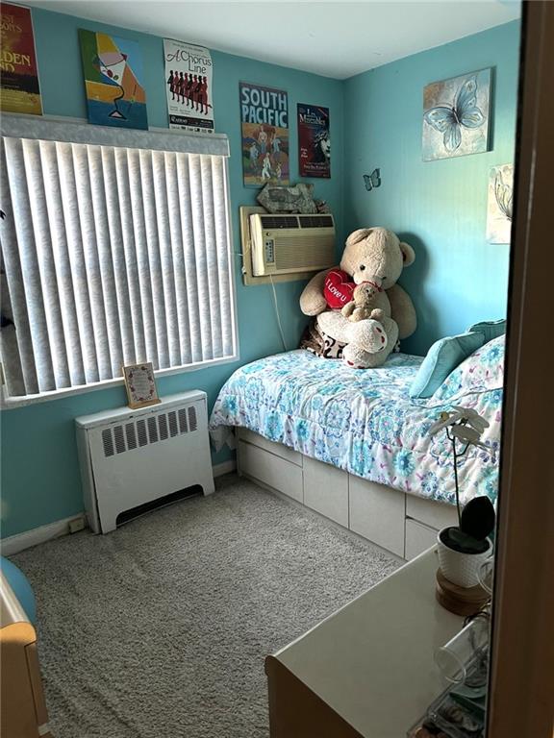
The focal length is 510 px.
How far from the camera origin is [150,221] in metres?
2.83

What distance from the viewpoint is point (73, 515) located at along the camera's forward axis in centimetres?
277

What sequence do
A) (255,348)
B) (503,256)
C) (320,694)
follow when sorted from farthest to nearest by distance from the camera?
(255,348), (503,256), (320,694)

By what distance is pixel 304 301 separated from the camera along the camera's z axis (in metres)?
3.46

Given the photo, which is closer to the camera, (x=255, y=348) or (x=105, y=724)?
(x=105, y=724)

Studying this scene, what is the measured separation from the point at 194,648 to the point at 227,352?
183 centimetres

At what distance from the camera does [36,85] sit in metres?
2.36

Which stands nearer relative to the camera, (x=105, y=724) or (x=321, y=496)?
(x=105, y=724)

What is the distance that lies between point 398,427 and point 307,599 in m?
0.84

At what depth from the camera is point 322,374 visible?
2.90 metres

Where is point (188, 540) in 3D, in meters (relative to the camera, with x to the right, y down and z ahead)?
(-0.46, 0.89, 2.64)

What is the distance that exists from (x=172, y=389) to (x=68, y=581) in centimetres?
119

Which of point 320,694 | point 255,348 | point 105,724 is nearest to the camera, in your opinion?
point 320,694

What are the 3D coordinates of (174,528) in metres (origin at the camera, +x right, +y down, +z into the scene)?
(-0.56, 0.87, 2.77)

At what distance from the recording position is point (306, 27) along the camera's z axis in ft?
8.64

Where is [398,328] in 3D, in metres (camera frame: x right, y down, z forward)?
(0.80, -0.27, 3.34)

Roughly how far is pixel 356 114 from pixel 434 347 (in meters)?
1.99

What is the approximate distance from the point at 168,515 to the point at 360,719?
2.20m

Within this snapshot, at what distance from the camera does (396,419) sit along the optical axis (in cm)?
226

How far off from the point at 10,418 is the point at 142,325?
0.84m

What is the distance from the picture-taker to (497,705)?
1.56 ft

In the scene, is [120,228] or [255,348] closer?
[120,228]

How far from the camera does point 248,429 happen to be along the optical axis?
10.4 feet
